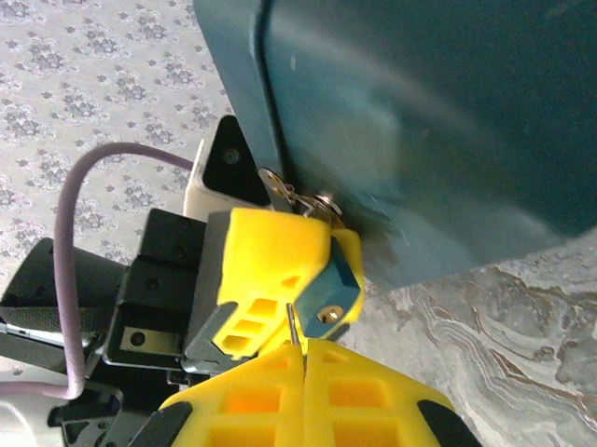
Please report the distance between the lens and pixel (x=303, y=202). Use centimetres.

13.8 cm

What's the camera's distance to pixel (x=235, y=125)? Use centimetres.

19.4 cm

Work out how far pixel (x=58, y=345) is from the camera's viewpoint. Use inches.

8.2 in

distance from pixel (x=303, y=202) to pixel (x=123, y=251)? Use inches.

22.6 in

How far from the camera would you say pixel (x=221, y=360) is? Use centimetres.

14.2 cm

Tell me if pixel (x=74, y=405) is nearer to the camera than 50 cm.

yes

